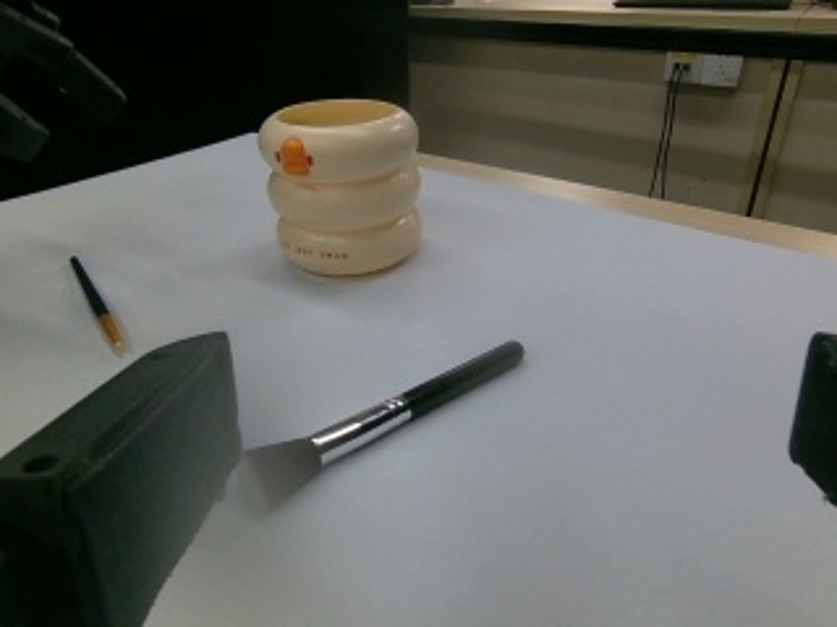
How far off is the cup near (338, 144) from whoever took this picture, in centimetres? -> ~33.2 cm.
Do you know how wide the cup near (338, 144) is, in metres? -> ~0.098 m.
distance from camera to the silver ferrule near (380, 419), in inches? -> ~9.9 in.
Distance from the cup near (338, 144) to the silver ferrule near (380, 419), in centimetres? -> ~17.0 cm.
